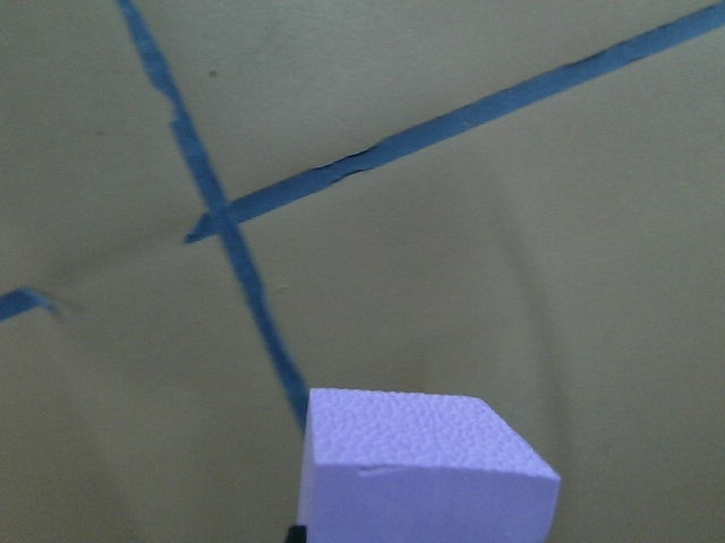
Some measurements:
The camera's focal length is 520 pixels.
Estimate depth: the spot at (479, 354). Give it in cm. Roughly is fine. It's roughly 27 cm from the lens.
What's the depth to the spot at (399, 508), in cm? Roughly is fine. The spot at (399, 508) sits about 13 cm away.
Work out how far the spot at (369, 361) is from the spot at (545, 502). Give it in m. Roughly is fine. approx 0.15 m
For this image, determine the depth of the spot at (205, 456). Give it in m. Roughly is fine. The camera is 0.28 m from the spot at (205, 456).
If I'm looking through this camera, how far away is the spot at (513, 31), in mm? 267 mm, roughly.
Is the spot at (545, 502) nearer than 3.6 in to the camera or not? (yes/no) no
